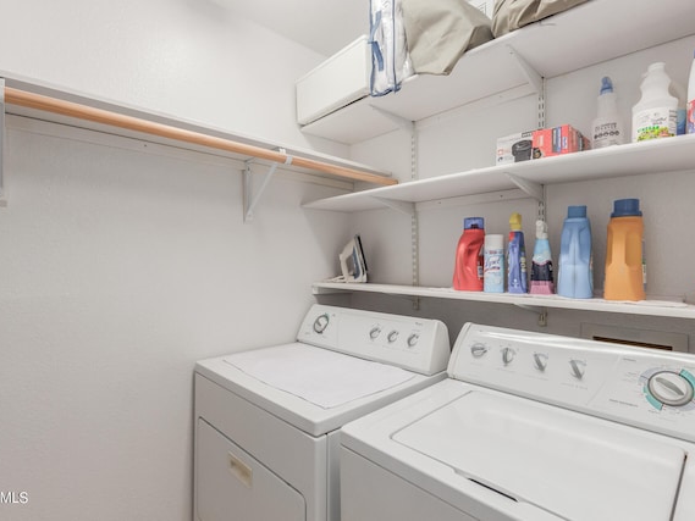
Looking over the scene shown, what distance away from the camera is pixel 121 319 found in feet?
4.58

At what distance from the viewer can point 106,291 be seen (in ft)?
4.47

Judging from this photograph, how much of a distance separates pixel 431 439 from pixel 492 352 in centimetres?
49

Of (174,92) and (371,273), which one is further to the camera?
(371,273)

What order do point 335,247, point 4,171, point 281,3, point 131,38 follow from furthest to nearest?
point 335,247 > point 281,3 > point 131,38 > point 4,171

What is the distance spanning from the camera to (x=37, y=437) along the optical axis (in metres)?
1.21

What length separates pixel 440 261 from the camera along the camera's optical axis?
5.88 ft

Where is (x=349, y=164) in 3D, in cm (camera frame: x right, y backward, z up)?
(1, -178, 49)

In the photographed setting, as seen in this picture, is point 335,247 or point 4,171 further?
point 335,247

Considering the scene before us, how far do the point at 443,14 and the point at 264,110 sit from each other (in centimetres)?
100

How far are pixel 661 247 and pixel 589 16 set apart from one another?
2.52ft

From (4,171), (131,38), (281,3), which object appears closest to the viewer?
(4,171)

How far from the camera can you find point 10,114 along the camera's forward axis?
3.82 feet

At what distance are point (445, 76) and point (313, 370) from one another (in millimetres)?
1282

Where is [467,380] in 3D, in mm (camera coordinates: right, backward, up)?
(435, -1299, -438)

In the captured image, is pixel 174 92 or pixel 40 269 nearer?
pixel 40 269

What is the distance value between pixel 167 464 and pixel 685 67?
95.1 inches

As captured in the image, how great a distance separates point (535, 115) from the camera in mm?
1457

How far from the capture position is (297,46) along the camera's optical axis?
6.68ft

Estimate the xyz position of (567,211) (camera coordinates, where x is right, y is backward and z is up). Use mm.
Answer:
(823, -1353, 183)

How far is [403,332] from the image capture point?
153cm

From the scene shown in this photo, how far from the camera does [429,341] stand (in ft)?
4.70

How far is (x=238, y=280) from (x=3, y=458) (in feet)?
3.42
